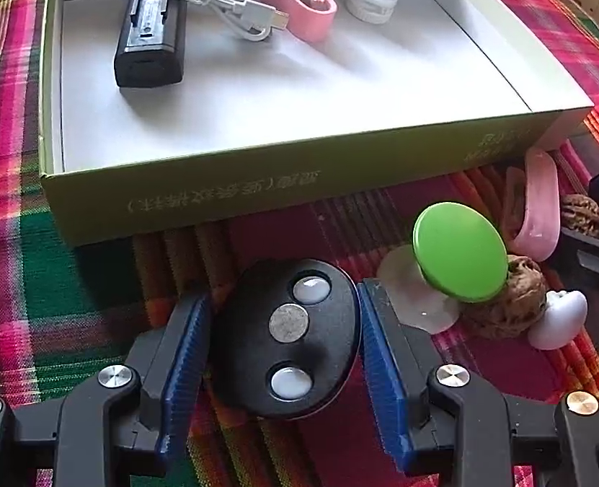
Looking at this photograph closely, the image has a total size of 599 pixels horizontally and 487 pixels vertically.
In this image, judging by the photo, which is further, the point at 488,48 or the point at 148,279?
the point at 488,48

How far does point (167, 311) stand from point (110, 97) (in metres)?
0.088

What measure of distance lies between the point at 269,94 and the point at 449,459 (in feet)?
0.496

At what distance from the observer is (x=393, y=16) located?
0.234 m

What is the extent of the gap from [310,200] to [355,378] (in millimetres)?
62

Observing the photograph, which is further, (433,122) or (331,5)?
(331,5)

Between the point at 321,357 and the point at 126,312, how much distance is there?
0.058m

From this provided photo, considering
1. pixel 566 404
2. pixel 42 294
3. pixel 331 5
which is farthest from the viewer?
pixel 331 5

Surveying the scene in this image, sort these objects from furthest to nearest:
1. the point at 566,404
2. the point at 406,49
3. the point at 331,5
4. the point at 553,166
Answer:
the point at 406,49, the point at 331,5, the point at 553,166, the point at 566,404

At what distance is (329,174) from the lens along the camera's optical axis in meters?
0.142

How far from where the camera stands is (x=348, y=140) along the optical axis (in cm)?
12.7

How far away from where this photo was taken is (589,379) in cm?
14.9

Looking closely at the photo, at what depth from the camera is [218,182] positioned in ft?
0.401

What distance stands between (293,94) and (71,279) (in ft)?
0.379

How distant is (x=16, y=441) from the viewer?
65mm

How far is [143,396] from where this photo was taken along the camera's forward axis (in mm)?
77

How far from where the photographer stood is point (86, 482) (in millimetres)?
55

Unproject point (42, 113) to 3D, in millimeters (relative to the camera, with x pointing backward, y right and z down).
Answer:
(-104, -71, -34)

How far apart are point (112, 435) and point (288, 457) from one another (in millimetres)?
61

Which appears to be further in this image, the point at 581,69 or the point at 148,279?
the point at 581,69

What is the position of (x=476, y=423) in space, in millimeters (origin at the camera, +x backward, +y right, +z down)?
(-70, 31, 32)

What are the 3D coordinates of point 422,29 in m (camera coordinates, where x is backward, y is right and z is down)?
(-0.235, 0.074, -0.124)

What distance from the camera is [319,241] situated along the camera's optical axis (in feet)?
0.494
